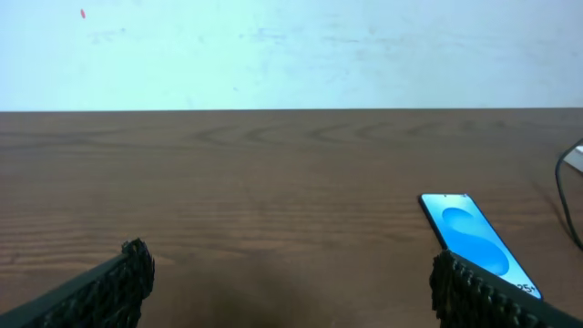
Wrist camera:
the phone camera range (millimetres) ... 351
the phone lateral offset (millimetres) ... 209 to the right
